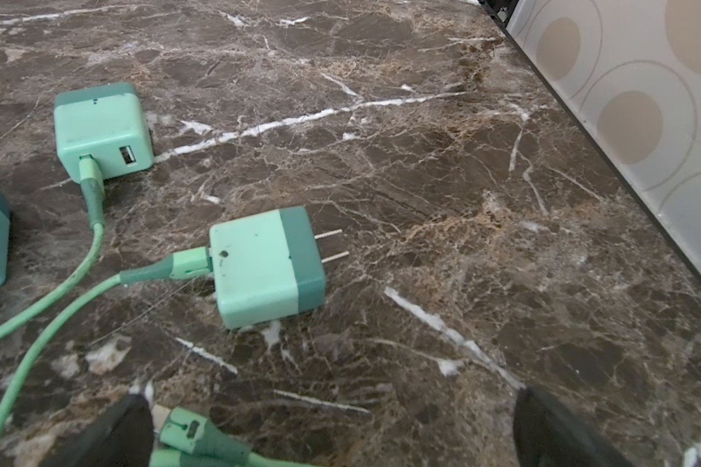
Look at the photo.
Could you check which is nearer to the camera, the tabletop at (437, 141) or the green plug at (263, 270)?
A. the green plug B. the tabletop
A. the green plug
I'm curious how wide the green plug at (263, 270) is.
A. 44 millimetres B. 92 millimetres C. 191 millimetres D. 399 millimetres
A. 44 millimetres
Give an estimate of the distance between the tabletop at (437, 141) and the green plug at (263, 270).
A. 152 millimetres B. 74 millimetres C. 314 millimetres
A. 152 millimetres
